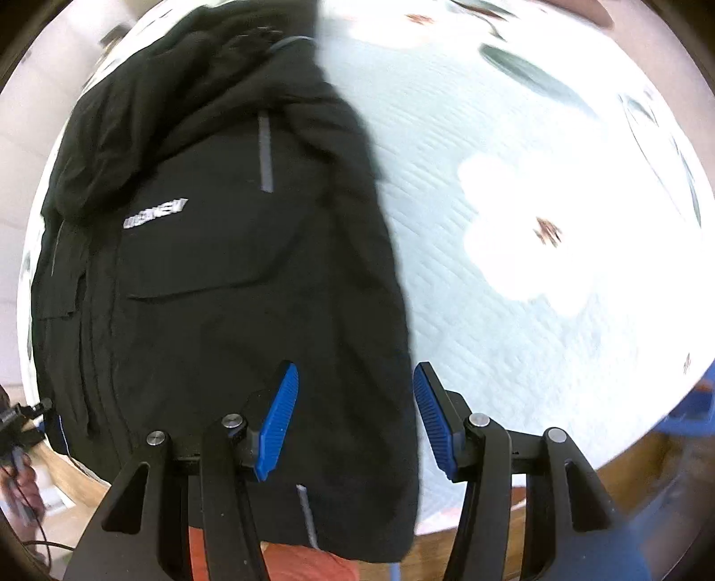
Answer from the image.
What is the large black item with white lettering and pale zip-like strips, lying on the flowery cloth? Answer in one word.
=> Jacket
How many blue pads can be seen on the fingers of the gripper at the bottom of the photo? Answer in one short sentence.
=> There are two blue pads on the gripper's fingers.
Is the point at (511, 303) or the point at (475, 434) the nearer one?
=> point at (475, 434)
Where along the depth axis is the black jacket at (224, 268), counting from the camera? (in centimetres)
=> 16.5
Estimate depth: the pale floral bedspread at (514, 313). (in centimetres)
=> 16.6
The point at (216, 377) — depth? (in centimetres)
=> 15.6
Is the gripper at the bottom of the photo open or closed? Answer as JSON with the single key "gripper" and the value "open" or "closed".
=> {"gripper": "open"}
